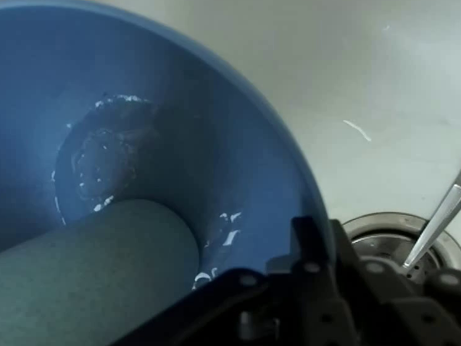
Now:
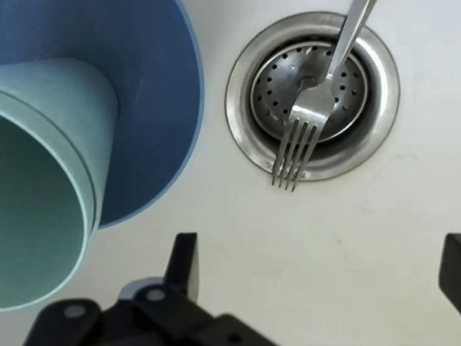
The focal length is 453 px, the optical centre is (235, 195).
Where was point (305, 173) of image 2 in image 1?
hidden
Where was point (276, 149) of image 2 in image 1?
hidden
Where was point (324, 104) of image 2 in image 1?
hidden
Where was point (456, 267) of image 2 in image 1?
on the gripper
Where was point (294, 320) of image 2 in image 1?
out of view
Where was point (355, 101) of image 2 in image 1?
hidden
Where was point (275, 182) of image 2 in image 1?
hidden
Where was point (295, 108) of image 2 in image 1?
hidden
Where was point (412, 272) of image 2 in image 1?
out of view
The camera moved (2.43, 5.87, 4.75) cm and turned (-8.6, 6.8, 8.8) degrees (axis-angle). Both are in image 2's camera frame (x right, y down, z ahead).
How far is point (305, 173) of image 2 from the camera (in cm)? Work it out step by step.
Match in image 1: hidden, so can't triangulate
Depth by eye ≈ 32.0 cm
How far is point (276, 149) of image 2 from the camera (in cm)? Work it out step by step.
Match in image 1: hidden, so can't triangulate
Depth by eye ≈ 31.7 cm
